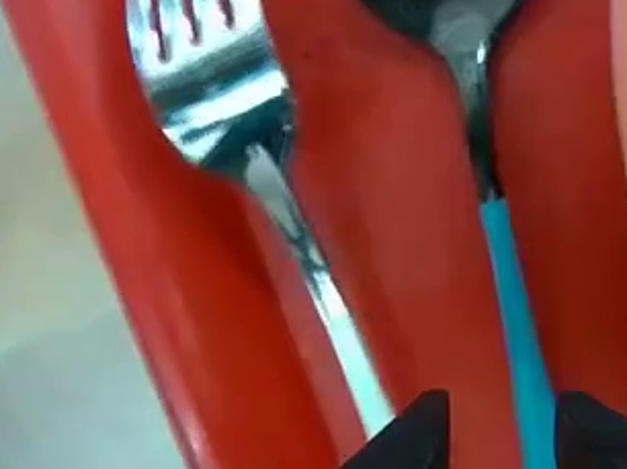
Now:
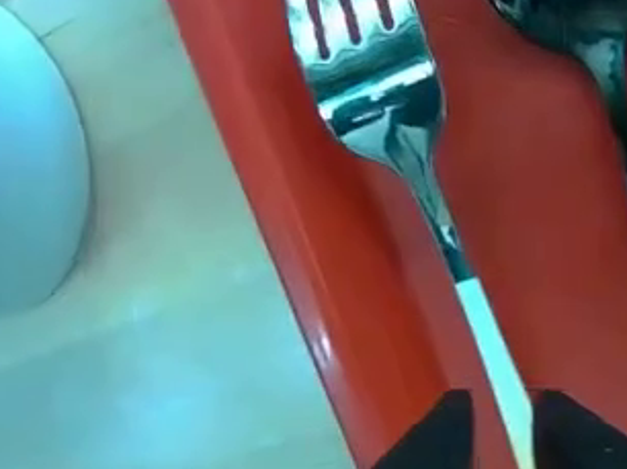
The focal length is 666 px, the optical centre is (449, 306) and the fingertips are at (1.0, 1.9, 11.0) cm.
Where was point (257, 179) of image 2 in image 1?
[102, 206]
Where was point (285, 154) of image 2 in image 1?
[136, 176]
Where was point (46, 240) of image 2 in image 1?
out of view
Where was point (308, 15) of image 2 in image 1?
[149, 18]
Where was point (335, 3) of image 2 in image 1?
[177, 4]
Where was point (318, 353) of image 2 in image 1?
[172, 396]
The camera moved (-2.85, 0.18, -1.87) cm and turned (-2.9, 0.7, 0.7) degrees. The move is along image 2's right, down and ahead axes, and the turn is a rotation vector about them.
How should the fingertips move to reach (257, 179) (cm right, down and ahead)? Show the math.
Same point in image 1: (102, 206)
Lens distortion: small
Without the rotation = (102, 206) rotated by (2.9, -0.7, -0.7) degrees = (87, 175)
Shift in x = 87 - 257 = -170 px
Pixels from centre = 87 - 449 = -362 px
Depth = (focal length * move right - pixels from centre * move ahead) / shift = (666 * (-2.85) - (-362) * (-1.87)) / (-170) = (-1898.1 - 676.94) / (-170) = -2575.04 / (-170) = 15.1 cm
Right of the camera = (x - centre x) * depth / focal length = (257 - 449) * 15.1 / 666 = -4.4 cm
Down from the camera = (y - centre y) * depth / focal length = (179 - 306) * 15.1 / 666 = -2.9 cm
Offset = (right, down, depth) - fingertips = (-4.4, -2.9, 15.1) - (1.0, 1.9, 11.0) = (-5.4, -4.8, 4.1) cm
Between the fingers? no
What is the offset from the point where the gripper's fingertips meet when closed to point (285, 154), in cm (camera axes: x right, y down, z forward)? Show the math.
Same point in image 1: (136, 176)
Lens distortion: small
Without the rotation = (136, 176) rotated by (2.9, -0.7, -0.7) degrees = (121, 144)
Shift in x = 121 - 285 = -164 px
Pixels from centre = 121 - 449 = -328 px
Depth = (focal length * move right - pixels from centre * move ahead) / shift = (666 * (-2.85) - (-328) * (-1.87)) / (-164) = (-1898.1 - 613.36) / (-164) = -2511.46 / (-164) = 15.3 cm
Right of the camera = (x - centre x) * depth / focal length = (285 - 449) * 15.3 / 666 = -3.8 cm
Down from the camera = (y - centre y) * depth / focal length = (154 - 306) * 15.3 / 666 = -3.5 cm
Offset = (right, down, depth) - fingertips = (-3.8, -3.5, 15.3) - (1.0, 1.9, 11.0) = (-4.8, -5.4, 4.3) cm
Between the fingers? no
